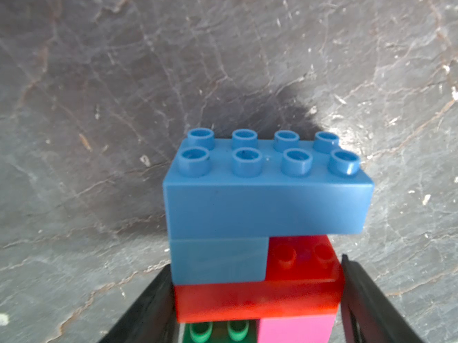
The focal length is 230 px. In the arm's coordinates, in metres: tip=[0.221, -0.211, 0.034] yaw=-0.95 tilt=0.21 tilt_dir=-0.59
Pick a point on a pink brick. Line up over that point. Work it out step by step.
Pink brick: pixel (306, 330)
Spot straight below the gripper: (257, 280)
Error right in the picture ≈ 0.016 m
Error up in the picture ≈ -0.012 m
Picture right, in the arm's axes = (cos(yaw), sin(yaw)) = (cos(-0.95), sin(-0.95)) = (0.582, -0.813)
Picture up, in the arm's axes = (-sin(yaw), cos(yaw)) = (0.813, 0.582)
Move = error right × picture right + error up × picture up = 0.016 × (0.582, -0.813) + (-0.012) × (0.813, 0.582) = (0.000, -0.020) m
New position = tip + move = (0.221, -0.211) + (0.000, -0.020) = (0.221, -0.231) m
Length of the move = √(0.000² + (-0.020)²) = 0.02000 m
Lined up before moving (within 0.02 m)? 0.02000 ≥ 0.02, so no
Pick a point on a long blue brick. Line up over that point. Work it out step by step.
Long blue brick: pixel (283, 202)
Spot straight below the gripper: (257, 280)
Error right in the picture ≈ 0.006 m
Error up in the picture ≈ 0.043 m
Picture right, in the arm's axes = (cos(yaw), sin(yaw)) = (cos(-0.95), sin(-0.95)) = (0.582, -0.813)
Picture up, in the arm's axes = (-sin(yaw), cos(yaw)) = (0.813, 0.582)
Move = error right × picture right + error up × picture up = 0.006 × (0.582, -0.813) + 0.043 × (0.813, 0.582) = (0.038, 0.020) m
New position = tip + move = (0.221, -0.211) + (0.038, 0.020) = (0.259, -0.191) m
Length of the move = √(0.038² + 0.020²) = 0.043 m
Lined up before moving (within 0.02 m)? 0.043 ≥ 0.02, so no
